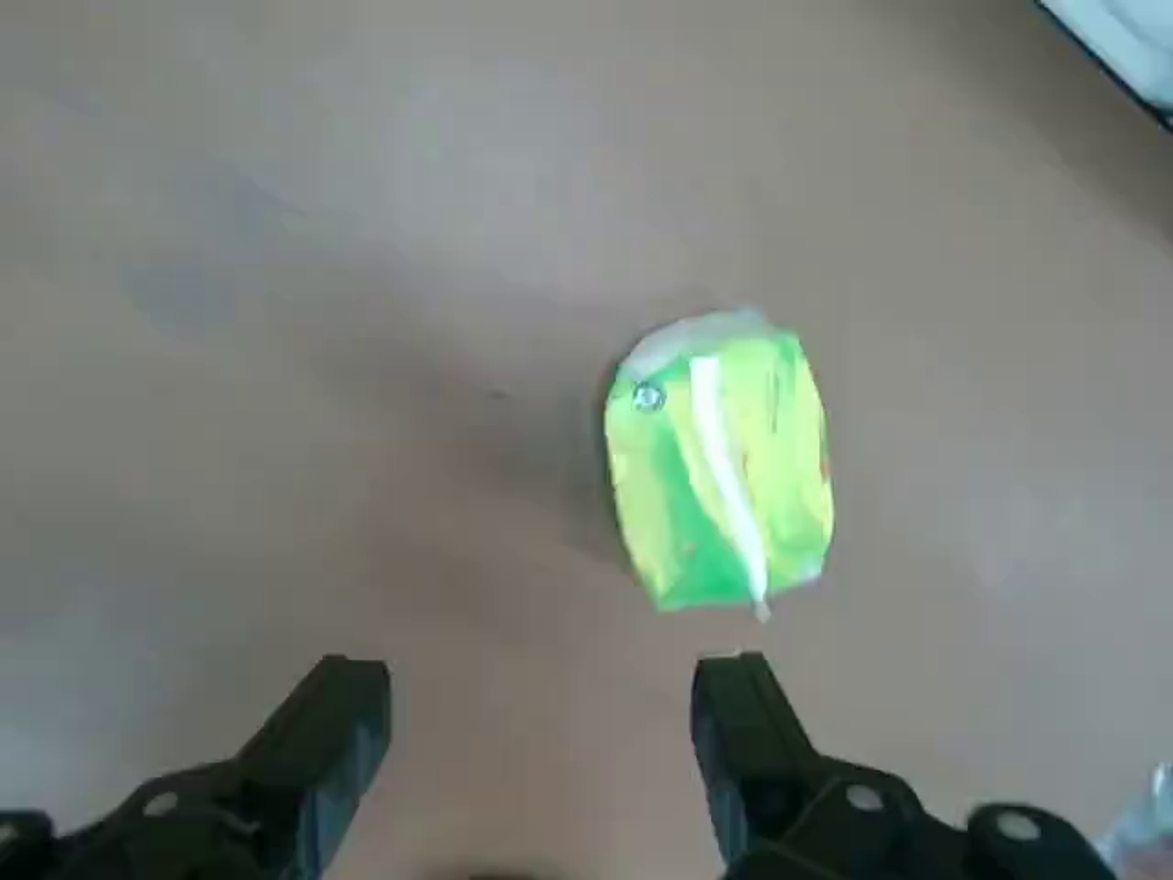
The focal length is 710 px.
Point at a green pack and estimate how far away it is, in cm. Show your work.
Pixel: (715, 420)
Edges: (704, 315), (732, 602)
Span in the image = √((732 - 704)² + (602 - 315)²) = 288 px
Real span ≈ 14.7 cm
Depth = focal length × real span / span in the image = 710 × 14.7 / 288 = 36.2 cm
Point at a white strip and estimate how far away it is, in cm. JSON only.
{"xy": [702, 367], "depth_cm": 33.5}
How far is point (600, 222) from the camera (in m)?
0.36
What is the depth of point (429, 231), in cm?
35.1
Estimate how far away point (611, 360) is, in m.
0.38
